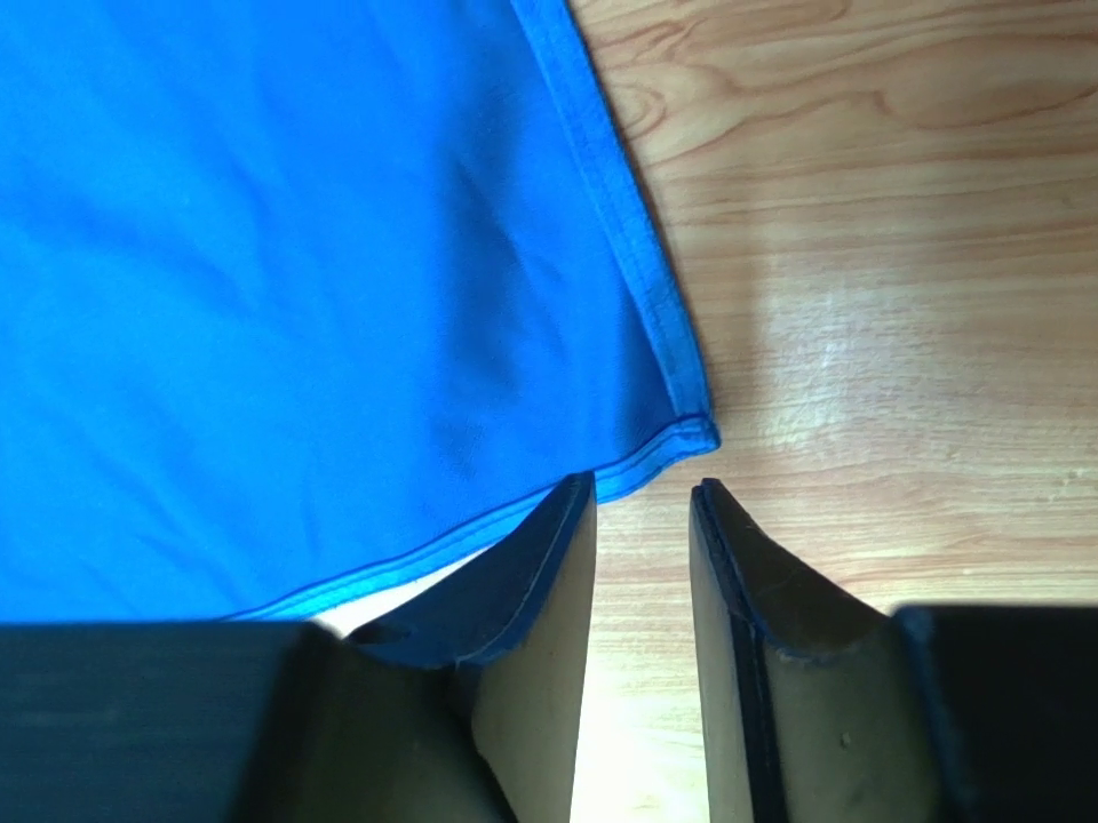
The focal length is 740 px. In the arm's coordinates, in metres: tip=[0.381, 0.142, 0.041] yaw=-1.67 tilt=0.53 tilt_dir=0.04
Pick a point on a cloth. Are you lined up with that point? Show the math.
Cloth: at (303, 318)
Going straight down, the gripper lands at: (649, 446)
Offset right in the image ≈ -0.079 m
Offset up in the image ≈ 0.030 m
Image right, in the arm's axes = (cos(yaw), sin(yaw)) = (cos(-1.67), sin(-1.67)) = (-0.099, -0.995)
Image up, in the arm's axes = (-sin(yaw), cos(yaw)) = (0.995, -0.099)
Move = offset right × image right + offset up × image up = -0.079 × (-0.099, -0.995) + 0.030 × (0.995, -0.099) = (0.038, 0.076) m
Target = tip + move = (0.381, 0.142) + (0.038, 0.076) = (0.419, 0.218) m
Length of the move = √(0.038² + 0.076²) = 0.085 m
Lined up (within 0.02 m)? 0.085 ≥ 0.02, so no
